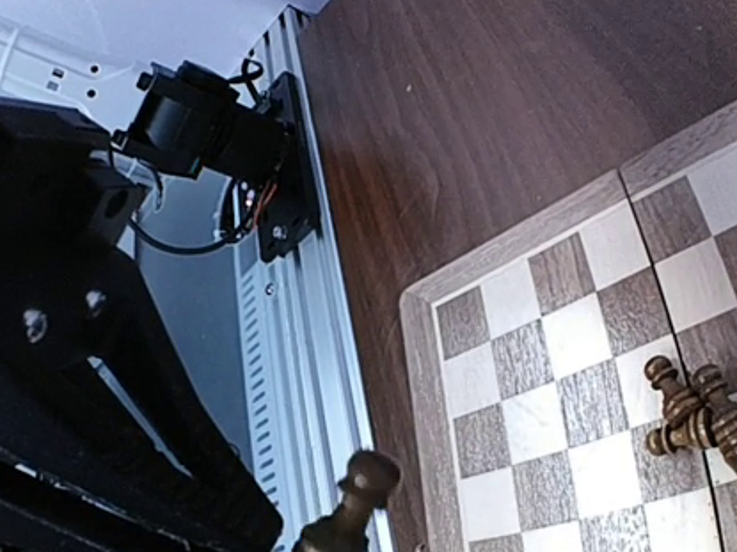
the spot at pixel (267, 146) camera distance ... 50.0 centimeters.
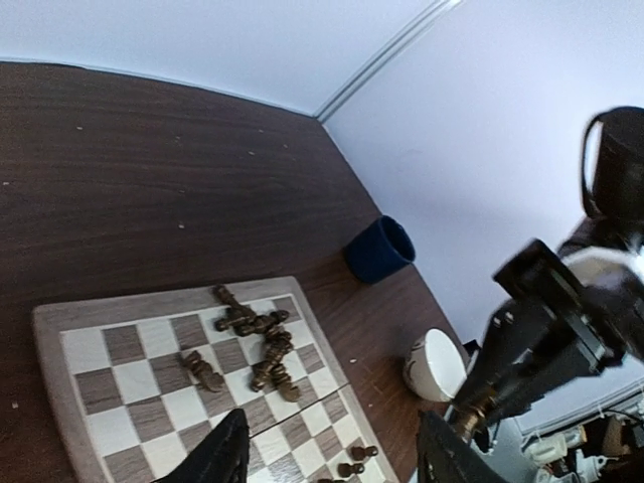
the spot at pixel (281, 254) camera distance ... 45.1 centimeters.
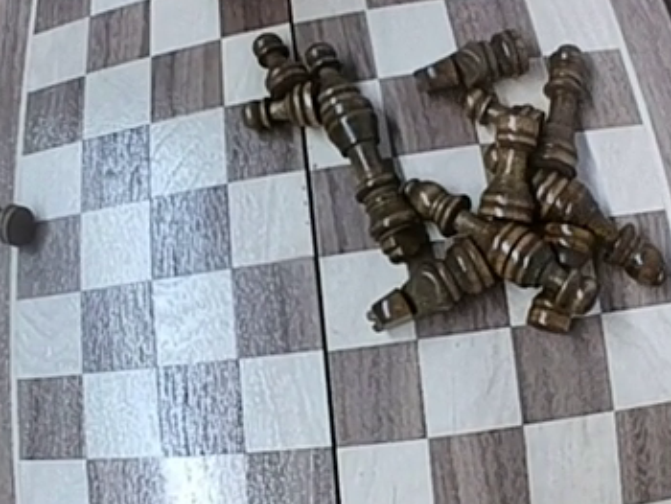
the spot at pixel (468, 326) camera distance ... 19.9 centimeters.
